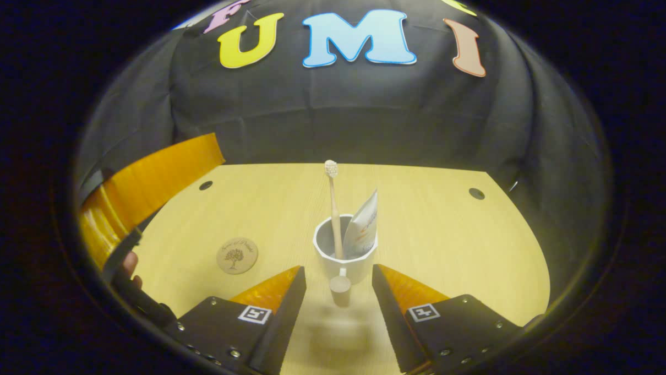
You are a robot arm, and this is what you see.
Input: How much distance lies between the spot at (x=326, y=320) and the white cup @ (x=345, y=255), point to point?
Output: Best guess: 118 millimetres.
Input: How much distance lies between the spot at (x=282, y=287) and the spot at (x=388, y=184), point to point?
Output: Best guess: 398 millimetres.
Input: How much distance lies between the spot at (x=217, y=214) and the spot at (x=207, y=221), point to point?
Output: Best guess: 33 millimetres.
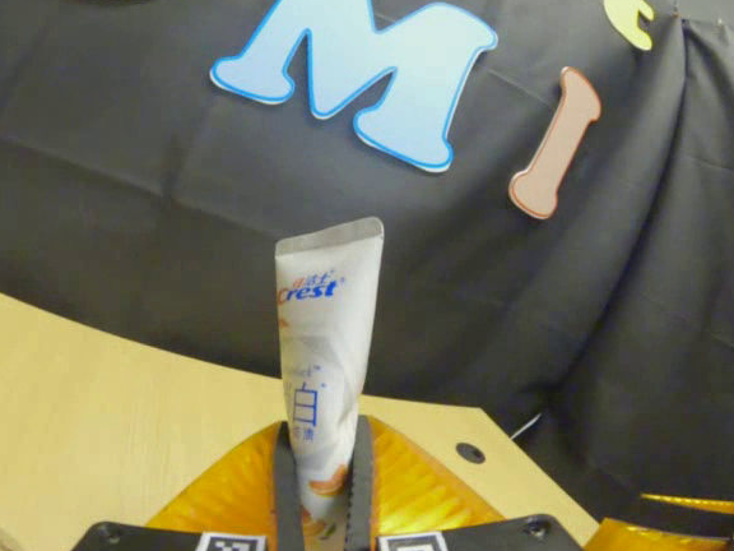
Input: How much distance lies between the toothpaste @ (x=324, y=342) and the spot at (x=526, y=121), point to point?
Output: Best guess: 767 millimetres.
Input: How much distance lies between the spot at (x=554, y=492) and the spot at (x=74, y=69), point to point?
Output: Best guess: 1102 millimetres.
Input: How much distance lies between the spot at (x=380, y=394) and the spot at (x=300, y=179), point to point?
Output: Best guess: 517 millimetres.
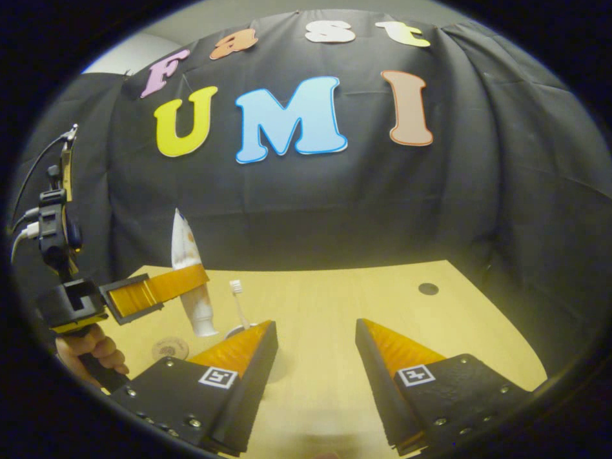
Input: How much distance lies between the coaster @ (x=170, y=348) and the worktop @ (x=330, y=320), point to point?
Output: Best guess: 344 millimetres.
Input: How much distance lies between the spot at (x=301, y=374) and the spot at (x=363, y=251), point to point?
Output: Best guess: 466 millimetres.
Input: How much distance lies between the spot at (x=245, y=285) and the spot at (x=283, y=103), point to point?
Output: Best guess: 630 millimetres.
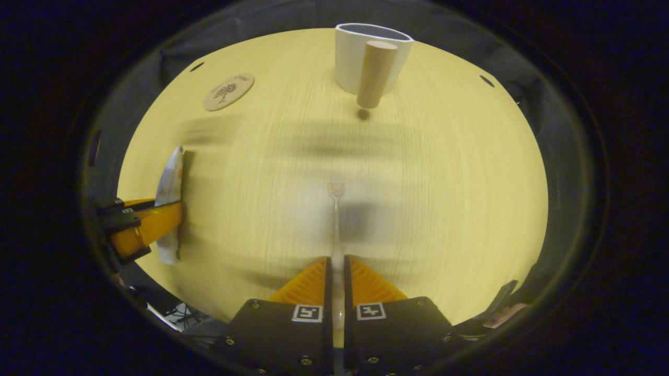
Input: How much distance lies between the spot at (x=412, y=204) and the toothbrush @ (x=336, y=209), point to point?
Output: Best guess: 71 millimetres.
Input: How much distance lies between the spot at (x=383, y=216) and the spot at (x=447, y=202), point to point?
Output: Best guess: 74 millimetres.
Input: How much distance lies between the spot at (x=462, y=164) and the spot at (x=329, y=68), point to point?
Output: Best guess: 231 millimetres.
